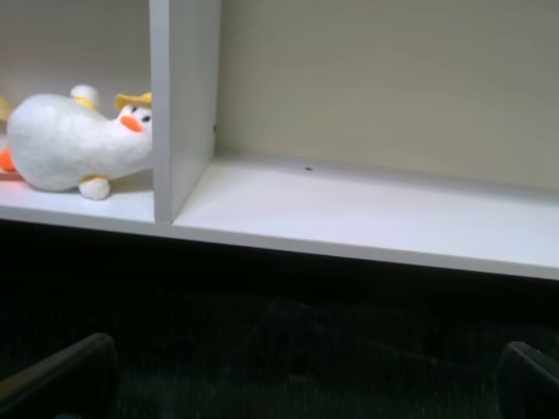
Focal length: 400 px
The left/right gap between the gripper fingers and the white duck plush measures 7.1 inches left.
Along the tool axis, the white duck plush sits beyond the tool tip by 8.2 inches.
